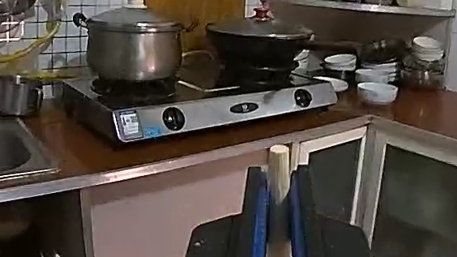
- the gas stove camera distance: 121.2 centimeters
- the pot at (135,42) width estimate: 25.3 centimeters
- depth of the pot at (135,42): 115.2 centimeters
